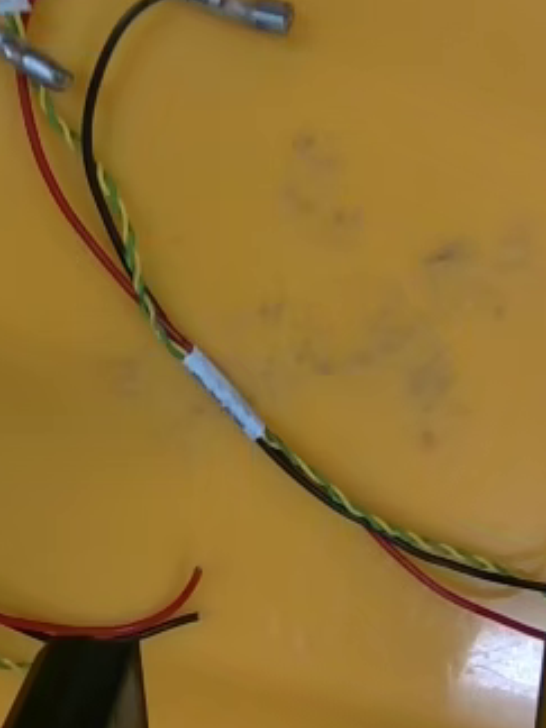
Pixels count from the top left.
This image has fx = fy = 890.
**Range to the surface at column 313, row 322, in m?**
0.191 m

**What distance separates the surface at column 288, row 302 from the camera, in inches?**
7.4 in

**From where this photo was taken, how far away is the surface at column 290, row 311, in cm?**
19.0 cm

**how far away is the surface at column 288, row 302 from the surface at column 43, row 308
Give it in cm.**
5.2 cm

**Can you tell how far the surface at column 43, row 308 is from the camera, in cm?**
19.2 cm

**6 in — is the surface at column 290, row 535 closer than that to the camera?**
No

